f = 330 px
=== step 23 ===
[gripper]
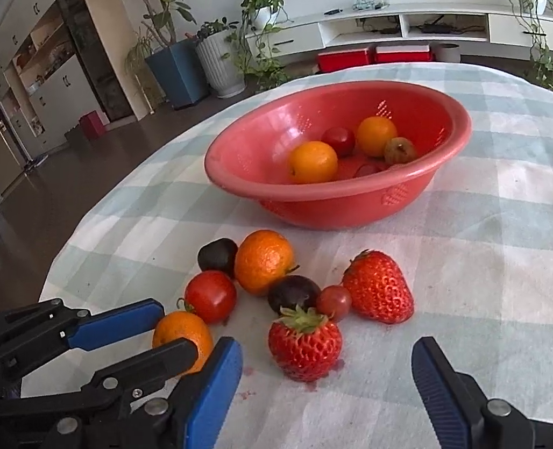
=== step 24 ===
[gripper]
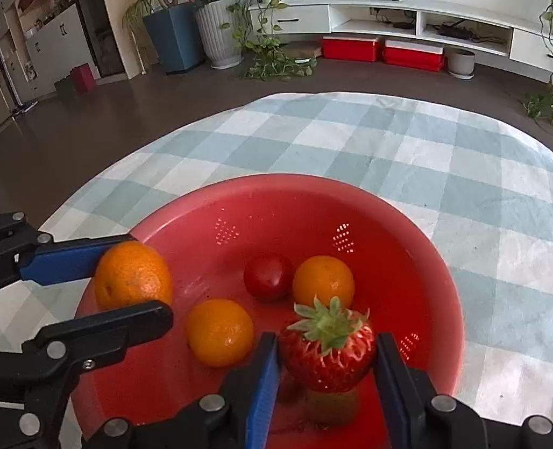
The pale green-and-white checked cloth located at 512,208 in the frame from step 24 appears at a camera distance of 8.7 in.
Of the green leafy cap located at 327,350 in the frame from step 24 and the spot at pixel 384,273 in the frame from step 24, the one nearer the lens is the green leafy cap located at 327,350 in the frame from step 24.
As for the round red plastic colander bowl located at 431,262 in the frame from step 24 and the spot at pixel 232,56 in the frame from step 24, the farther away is the spot at pixel 232,56 in the frame from step 24.
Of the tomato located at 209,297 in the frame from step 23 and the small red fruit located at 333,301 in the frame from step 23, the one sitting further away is the tomato.
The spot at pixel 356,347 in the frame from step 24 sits 3.9 in from the camera.
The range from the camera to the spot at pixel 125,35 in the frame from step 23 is 106.6 in.
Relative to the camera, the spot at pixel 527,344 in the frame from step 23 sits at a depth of 4.8 in.
